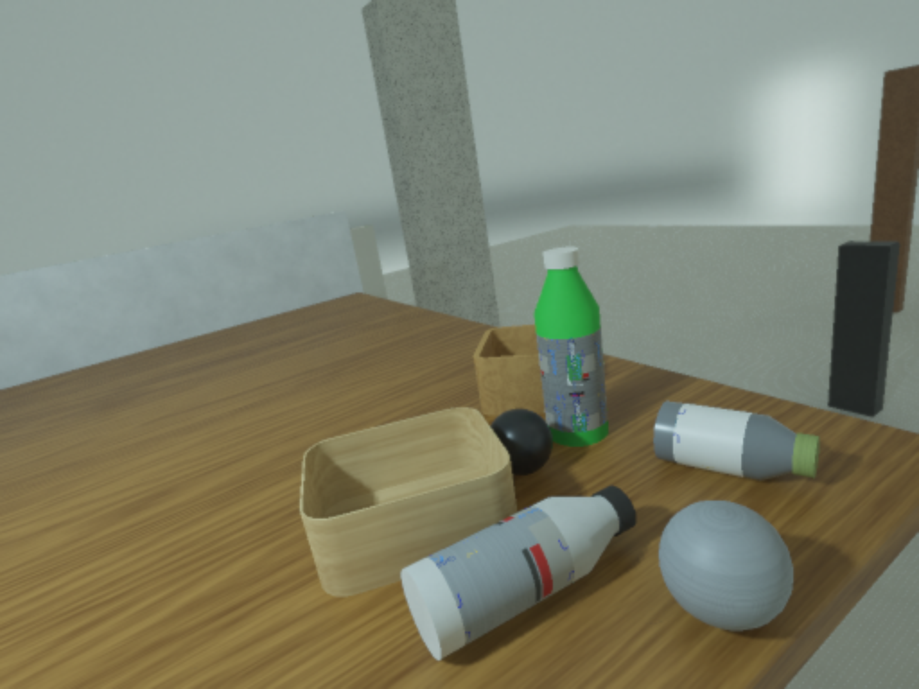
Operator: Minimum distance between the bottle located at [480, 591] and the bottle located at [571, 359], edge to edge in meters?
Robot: 0.114
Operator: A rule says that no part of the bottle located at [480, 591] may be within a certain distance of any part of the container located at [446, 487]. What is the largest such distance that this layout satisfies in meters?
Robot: 0.017
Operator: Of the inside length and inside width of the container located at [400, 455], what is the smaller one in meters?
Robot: 0.114
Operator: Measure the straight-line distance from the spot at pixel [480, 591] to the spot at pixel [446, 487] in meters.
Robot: 0.077
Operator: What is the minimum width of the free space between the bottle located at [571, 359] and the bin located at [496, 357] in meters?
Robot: 0.022
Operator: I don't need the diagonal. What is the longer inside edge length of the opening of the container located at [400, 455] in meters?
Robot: 0.144
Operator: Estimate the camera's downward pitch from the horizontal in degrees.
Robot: 18
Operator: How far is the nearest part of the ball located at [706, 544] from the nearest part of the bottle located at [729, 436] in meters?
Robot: 0.088
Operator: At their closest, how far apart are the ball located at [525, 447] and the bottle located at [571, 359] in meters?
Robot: 0.024
